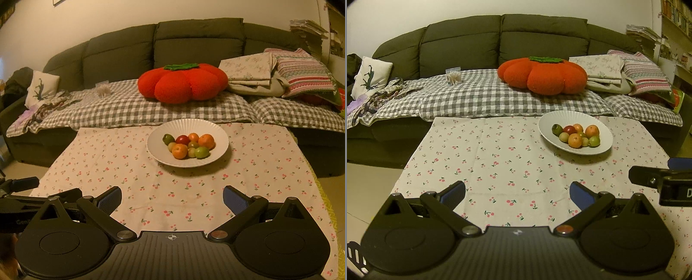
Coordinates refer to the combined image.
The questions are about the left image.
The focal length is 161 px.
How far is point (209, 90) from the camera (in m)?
0.50
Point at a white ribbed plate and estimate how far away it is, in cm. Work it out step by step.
Position in the image: (220, 138)
Edge pixels: (146, 143), (229, 143)
Span in the image = 229 - 146 = 83 px
Physical span ~ 20.7 cm
Distance from the camera = focal length * physical span / span in the image = 161 * 20.7 / 83 = 40.2 cm
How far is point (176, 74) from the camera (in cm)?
52.2
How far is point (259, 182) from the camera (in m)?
0.32
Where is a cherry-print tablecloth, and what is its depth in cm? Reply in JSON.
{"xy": [134, 176], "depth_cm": 37.0}
